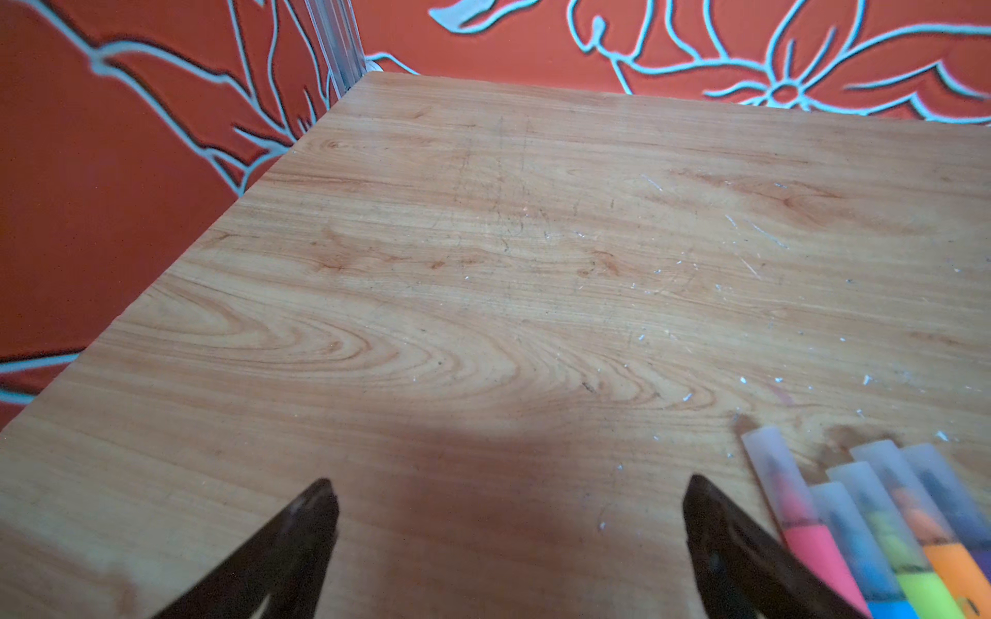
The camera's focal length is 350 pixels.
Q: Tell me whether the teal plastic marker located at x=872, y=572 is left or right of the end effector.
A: Right.
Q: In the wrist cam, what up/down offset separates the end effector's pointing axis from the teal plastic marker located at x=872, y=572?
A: Down: 5.3 cm.
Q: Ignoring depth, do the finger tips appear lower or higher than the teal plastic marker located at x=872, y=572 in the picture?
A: Higher.
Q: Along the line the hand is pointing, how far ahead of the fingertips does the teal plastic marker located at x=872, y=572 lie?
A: 0.8 cm.
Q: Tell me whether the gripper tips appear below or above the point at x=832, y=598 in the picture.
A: Above.
